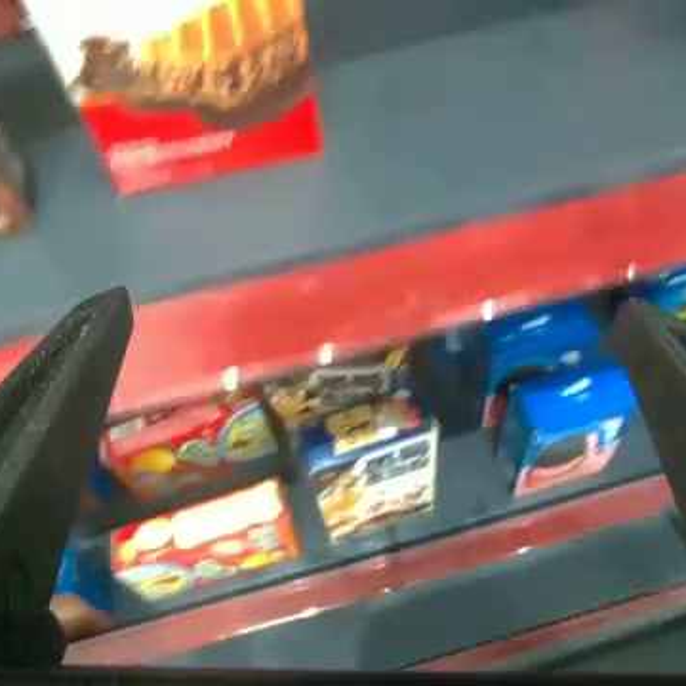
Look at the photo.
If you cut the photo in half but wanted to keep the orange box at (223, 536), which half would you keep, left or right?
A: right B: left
B: left
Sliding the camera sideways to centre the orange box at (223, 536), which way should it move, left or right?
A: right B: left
B: left
